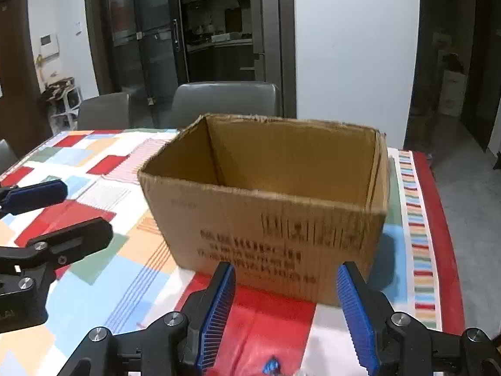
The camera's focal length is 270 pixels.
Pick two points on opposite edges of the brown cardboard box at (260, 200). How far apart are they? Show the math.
Real size ~ 20.2 cm
Opposite edges: (247, 285), (274, 117)
Size in the image = sqrt((274 - 247)**2 + (285 - 117)**2) = 170 px
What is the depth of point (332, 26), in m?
1.074
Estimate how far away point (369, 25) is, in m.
1.023
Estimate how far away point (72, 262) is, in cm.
9.9
